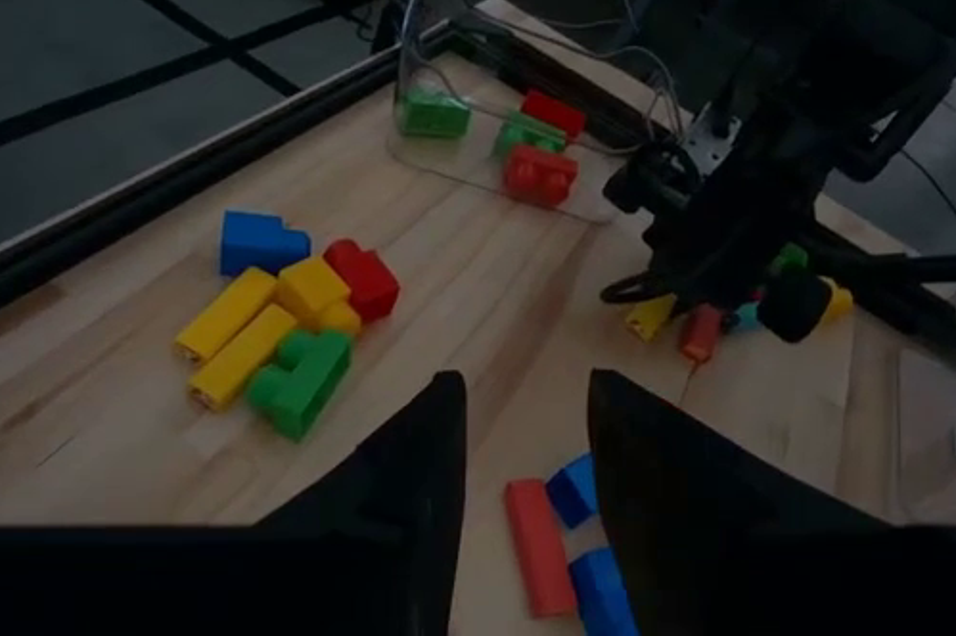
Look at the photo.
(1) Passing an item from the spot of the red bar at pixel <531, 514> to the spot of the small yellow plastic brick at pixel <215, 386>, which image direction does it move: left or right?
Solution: Left.
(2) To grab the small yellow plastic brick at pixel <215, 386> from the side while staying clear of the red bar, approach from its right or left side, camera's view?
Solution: Left.
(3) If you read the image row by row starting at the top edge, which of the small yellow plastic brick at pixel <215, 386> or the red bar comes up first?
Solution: The small yellow plastic brick.
